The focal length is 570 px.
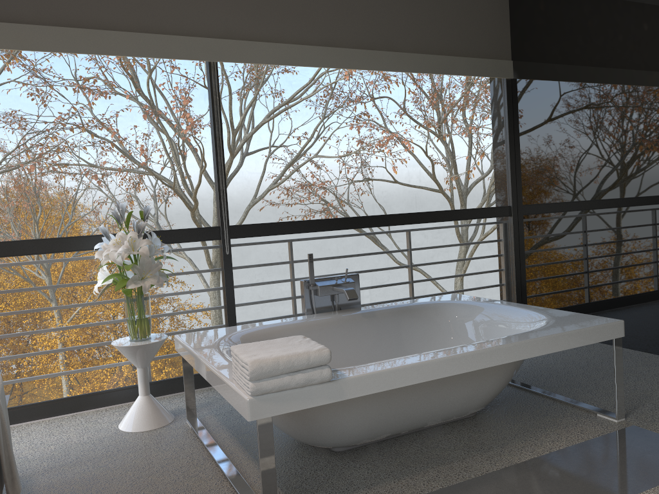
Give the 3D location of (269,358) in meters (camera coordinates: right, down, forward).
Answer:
(-0.21, 0.42, 2.02)

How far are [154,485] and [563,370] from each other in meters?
2.63

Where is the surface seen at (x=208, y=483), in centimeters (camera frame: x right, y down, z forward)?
(-52, 104, 246)

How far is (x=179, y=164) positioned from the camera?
14.9m

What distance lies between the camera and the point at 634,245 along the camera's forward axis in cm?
403

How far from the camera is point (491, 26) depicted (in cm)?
484

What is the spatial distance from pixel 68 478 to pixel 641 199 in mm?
3870

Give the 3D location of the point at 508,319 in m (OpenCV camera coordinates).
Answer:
(1.04, 0.45, 3.31)

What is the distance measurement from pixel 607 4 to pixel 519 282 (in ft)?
7.52

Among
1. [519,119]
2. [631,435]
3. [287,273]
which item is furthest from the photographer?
[287,273]

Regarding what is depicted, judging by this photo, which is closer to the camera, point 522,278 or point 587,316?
point 587,316

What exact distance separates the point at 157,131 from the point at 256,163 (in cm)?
1094

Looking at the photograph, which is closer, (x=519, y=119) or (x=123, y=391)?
(x=123, y=391)

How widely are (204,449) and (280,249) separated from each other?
2911 millimetres

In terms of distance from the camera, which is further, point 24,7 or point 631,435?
point 24,7

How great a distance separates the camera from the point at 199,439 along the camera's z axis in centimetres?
295

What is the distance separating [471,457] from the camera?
2.55 meters

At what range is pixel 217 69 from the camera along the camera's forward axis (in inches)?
151

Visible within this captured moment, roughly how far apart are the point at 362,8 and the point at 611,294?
9.31 feet

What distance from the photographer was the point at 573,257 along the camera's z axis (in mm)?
4516

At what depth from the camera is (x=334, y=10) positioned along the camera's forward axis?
13.8ft

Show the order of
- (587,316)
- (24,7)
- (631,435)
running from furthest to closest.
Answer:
1. (24,7)
2. (587,316)
3. (631,435)

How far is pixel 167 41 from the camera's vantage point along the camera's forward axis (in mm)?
3664
